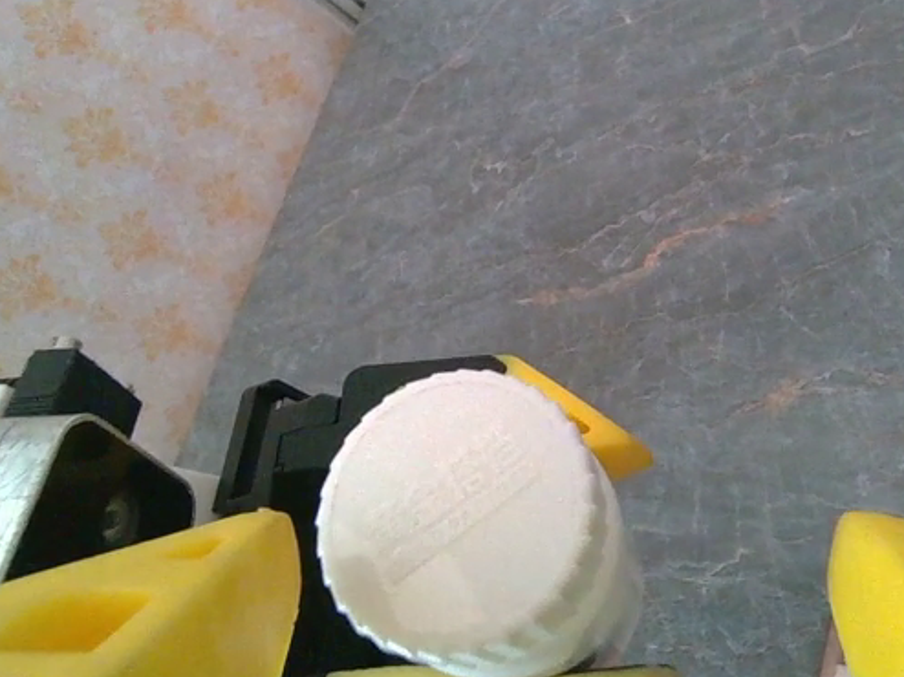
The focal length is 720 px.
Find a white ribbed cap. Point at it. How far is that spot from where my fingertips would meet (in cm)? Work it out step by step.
Where the fingertips would meet: pixel (564, 546), depth ≈ 9.3 cm
White ribbed cap: pixel (474, 549), depth ≈ 9.7 cm
Ahead = object depth - fingertip depth = 9.7 - 9.3 = 0.4 cm
Right of the fingertips ≈ -1.2 cm
Down from the fingertips ≈ 0.2 cm
Total distance = √(ahead² + right² + down²) = √(0.4² + (-1.2)² + 0.2²) = 1.3 cm
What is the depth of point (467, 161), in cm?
55.3
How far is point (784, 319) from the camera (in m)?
0.351
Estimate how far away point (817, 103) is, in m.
0.385
